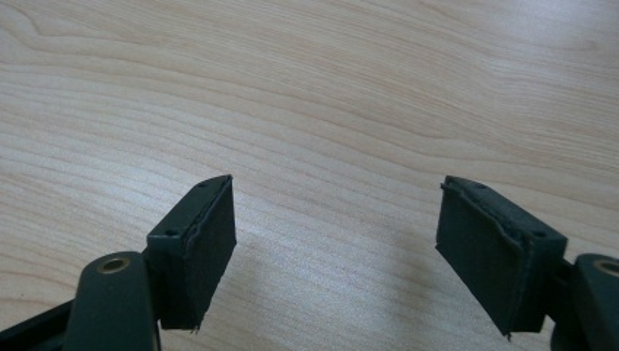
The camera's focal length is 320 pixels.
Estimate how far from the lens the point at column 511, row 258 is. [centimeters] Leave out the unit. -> 6.7
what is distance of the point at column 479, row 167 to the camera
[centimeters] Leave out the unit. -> 13.5
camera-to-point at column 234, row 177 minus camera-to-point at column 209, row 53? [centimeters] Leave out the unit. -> -3.4
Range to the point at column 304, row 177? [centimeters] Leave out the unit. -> 13.2
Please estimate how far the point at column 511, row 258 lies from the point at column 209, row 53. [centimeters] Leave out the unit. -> 16.0
